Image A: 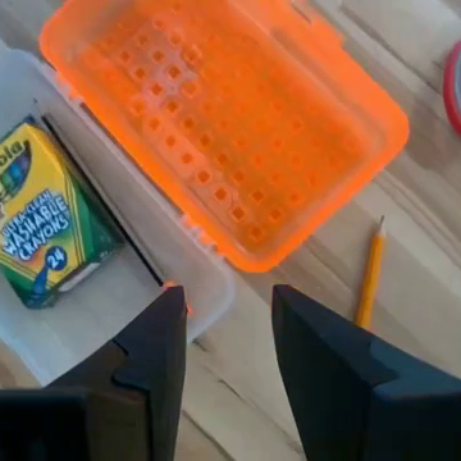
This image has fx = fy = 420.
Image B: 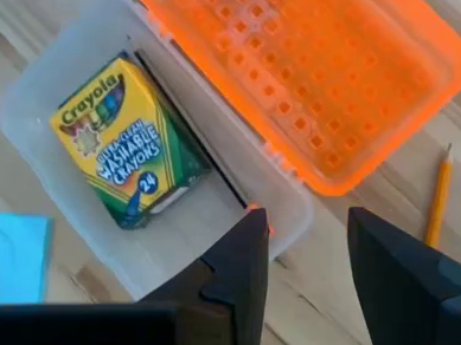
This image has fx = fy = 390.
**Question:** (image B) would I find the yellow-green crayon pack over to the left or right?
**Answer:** left

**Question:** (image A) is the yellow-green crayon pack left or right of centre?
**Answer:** left

